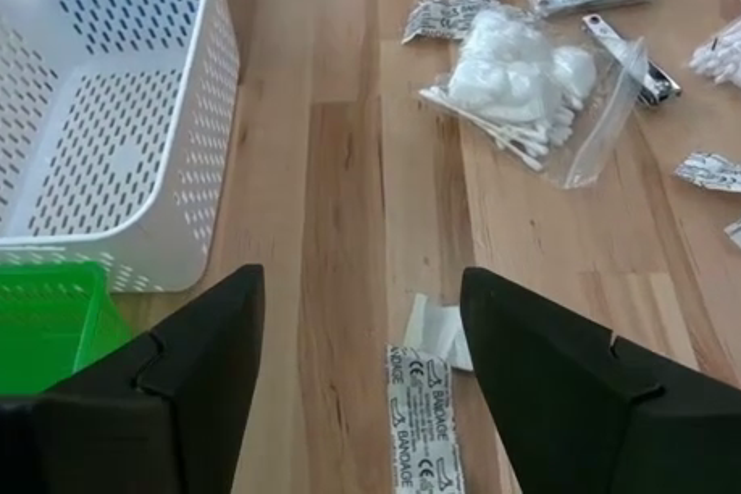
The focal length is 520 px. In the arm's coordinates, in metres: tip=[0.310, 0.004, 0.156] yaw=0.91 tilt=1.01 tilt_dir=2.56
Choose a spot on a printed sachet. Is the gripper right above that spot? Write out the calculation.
Printed sachet: pixel (425, 422)
Where the gripper would land: (390, 456)
Gap right in the picture ~ 0.017 m
Gap up in the picture ~ 0.013 m
Picture right, in the arm's axes = (cos(yaw), sin(yaw)) = (cos(0.91), sin(0.91)) = (0.614, 0.790)
Picture up, in the arm's axes = (-sin(yaw), cos(yaw)) = (-0.790, 0.614)
Move = gap right * picture right + gap up * picture up = 0.017 * (0.614, 0.790) + 0.013 * (-0.790, 0.614) = (0.000, 0.021) m
New position = tip + move = (0.310, 0.004) + (0.000, 0.021) = (0.310, 0.025) m
Length of the move = sqrt(0.000**2 + 0.021**2) = 0.021 m
Lined up (within 0.02 m)? 0.021 >= 0.02, so no
